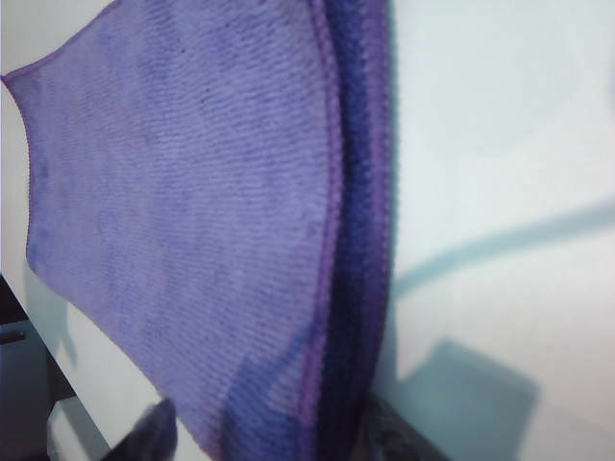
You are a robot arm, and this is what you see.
With the gripper as reference, the cloth at x=208, y=136 sits to the left.
In the gripper's forward direction, the gap from the tips to the cloth at x=208, y=136 measures 7 cm.
The up/down offset of the cloth at x=208, y=136 from the tool axis, in the gripper frame, is 4 cm up.
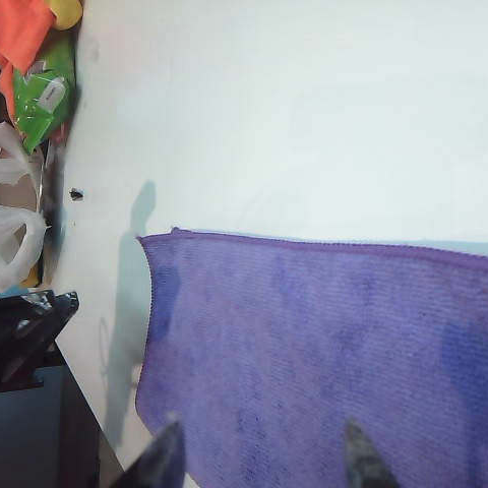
With the gripper as reference, the cloth at x=459, y=356 sits to the right.
In the gripper's forward direction, the gap from the tips to the cloth at x=459, y=356 measures 4 cm.
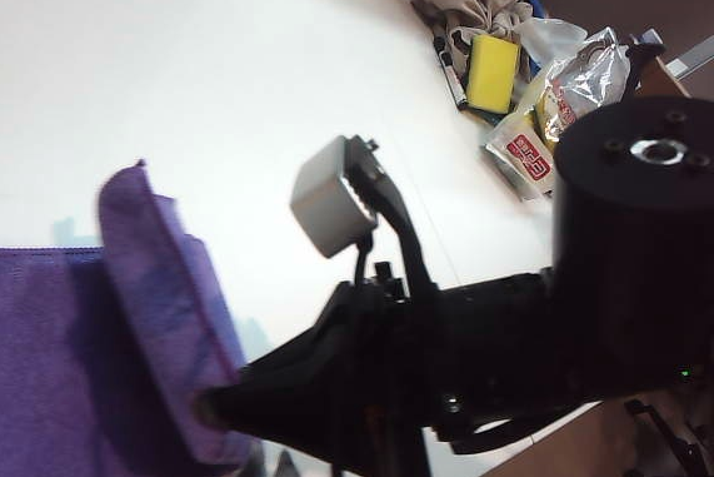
With the gripper as reference, the cloth at x=79, y=435 sits to the left.
In the gripper's forward direction, the gap from the tips to the cloth at x=79, y=435 measures 14 cm.
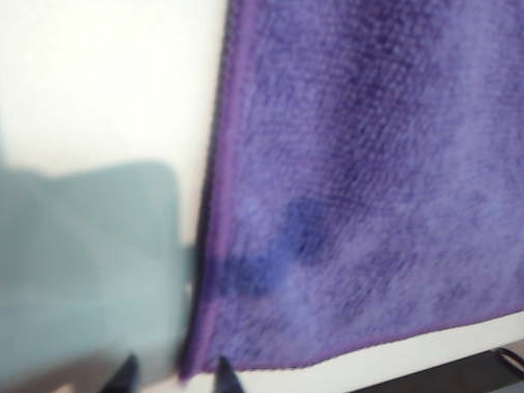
With the gripper as reference, the cloth at x=378, y=203 sits to the right.
In the gripper's forward direction, the gap from the tips to the cloth at x=378, y=203 measures 4 cm.
